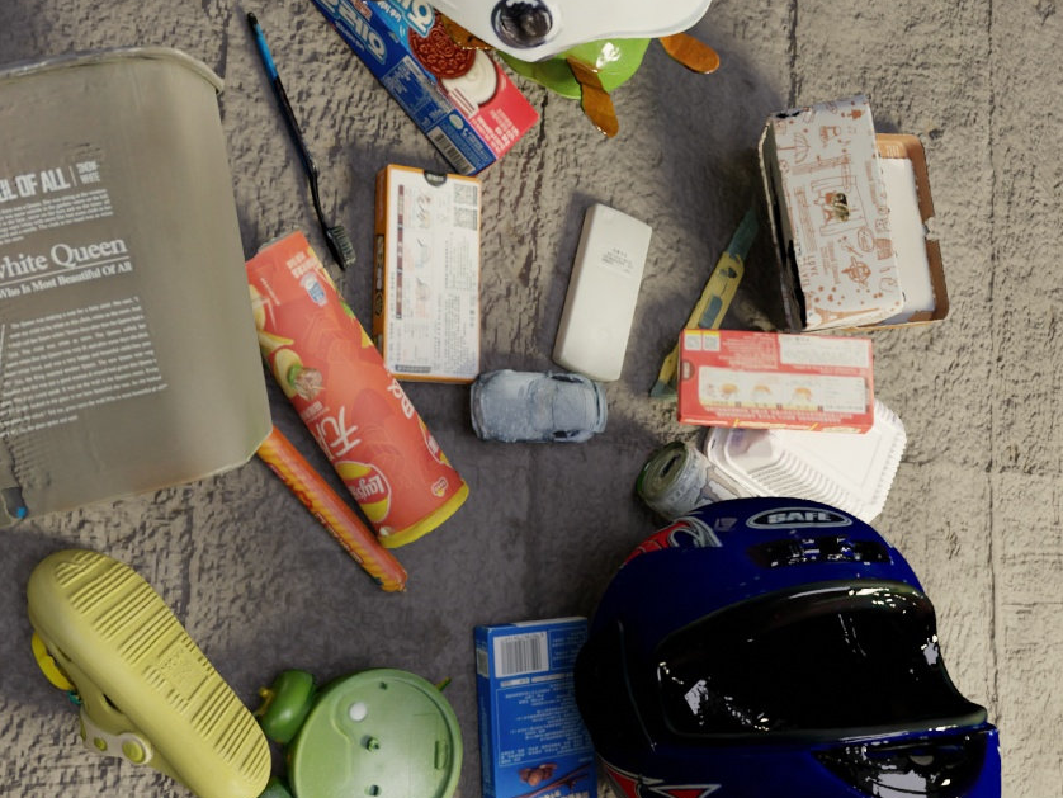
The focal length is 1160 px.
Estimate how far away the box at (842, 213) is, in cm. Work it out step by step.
Opposite edges: (831, 101), (869, 330)
Physical size parallel to the image plane ≈ 19.9 cm
Size in pixels = √((869 − 831)² + (330 − 101)²) = 232 px
Depth = focal length × physical size / size in pixels = 1160 × 19.9 / 232 = 99.5 cm
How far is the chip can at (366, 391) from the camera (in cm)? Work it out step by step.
Opposite edges: (254, 255), (433, 530)
Physical size parallel to the image plane ≈ 22.1 cm
Size in pixels = √((433 − 254)² + (530 − 255)²) = 328 px
Depth = focal length × physical size / size in pixels = 1160 × 22.1 / 328 = 78.2 cm
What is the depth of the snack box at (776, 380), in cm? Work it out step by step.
Opposite edges: (678, 377), (873, 384)
Physical size parallel to the image plane ≈ 15.5 cm
Size in pixels = √((873 − 678)² + (384 − 377)²) = 195 px
Depth = focal length × physical size / size in pixels = 1160 × 15.5 / 195 = 92.2 cm
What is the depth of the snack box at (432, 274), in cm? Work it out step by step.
Opposite edges: (421, 168), (420, 381)
Physical size parallel to the image plane ≈ 15.4 cm
Size in pixels = √((421 − 420)² + (381 − 168)²) = 213 px
Depth = focal length × physical size / size in pixels = 1160 × 15.4 / 213 = 83.9 cm
